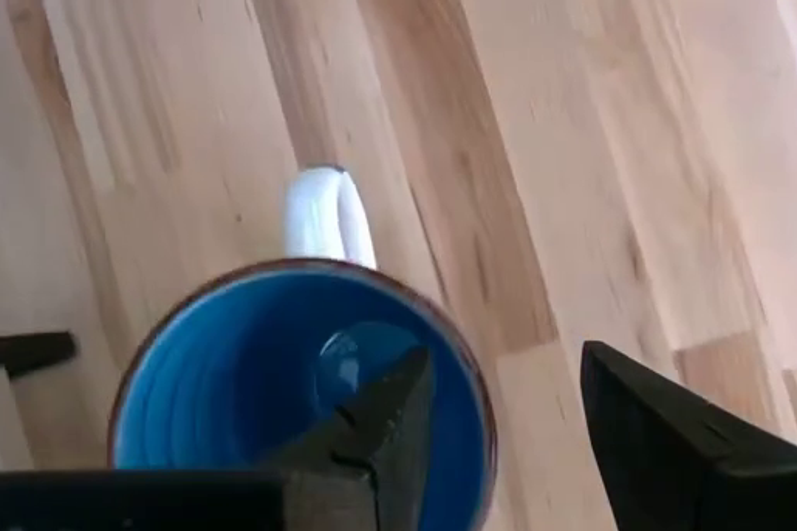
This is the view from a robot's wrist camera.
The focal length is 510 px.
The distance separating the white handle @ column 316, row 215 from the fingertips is 2.6 inches.
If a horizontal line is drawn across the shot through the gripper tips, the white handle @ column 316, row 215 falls above it.
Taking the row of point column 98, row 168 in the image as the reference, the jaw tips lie below it.
